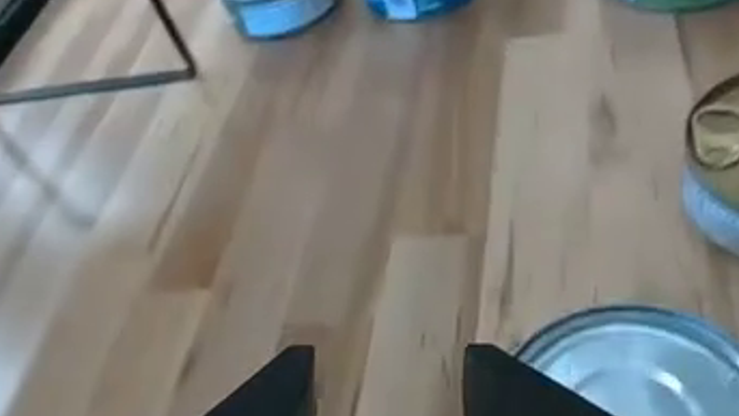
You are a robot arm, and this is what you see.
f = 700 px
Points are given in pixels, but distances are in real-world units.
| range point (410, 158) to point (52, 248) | 21.1 cm |
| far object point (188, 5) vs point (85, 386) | point (188, 5) |
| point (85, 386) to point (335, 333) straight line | 12.4 cm |
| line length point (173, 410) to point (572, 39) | 28.3 cm |
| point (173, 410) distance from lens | 29.7 cm |
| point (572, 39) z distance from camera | 39.3 cm |
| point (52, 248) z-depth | 39.2 cm |
